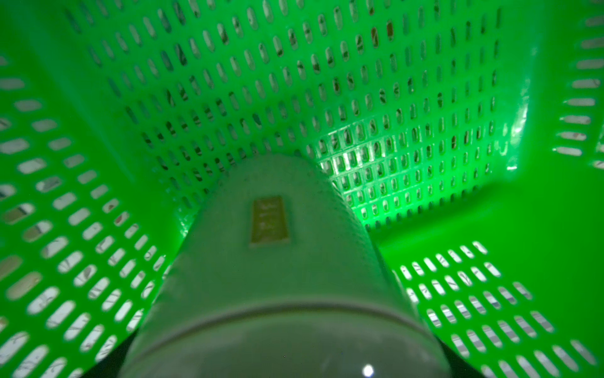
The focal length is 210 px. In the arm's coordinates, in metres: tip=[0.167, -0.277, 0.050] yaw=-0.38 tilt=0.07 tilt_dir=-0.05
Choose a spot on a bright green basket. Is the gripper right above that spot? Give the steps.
Bright green basket: pixel (439, 100)
Where the gripper would land: (285, 245)
Error right in the image ~ 0.075 m
Error up in the image ~ 0.077 m
Image right, in the arm's axes = (cos(yaw), sin(yaw)) = (cos(-0.38), sin(-0.38)) = (0.929, -0.371)
Image up, in the arm's axes = (-sin(yaw), cos(yaw)) = (0.371, 0.929)
Move = error right * image right + error up * image up = 0.075 * (0.929, -0.371) + 0.077 * (0.371, 0.929) = (0.098, 0.044) m
New position = tip + move = (0.167, -0.277) + (0.098, 0.044) = (0.265, -0.233) m
Distance to move = sqrt(0.098**2 + 0.044**2) = 0.107 m
Lined up (within 0.02 m)? 0.107 >= 0.02, so no
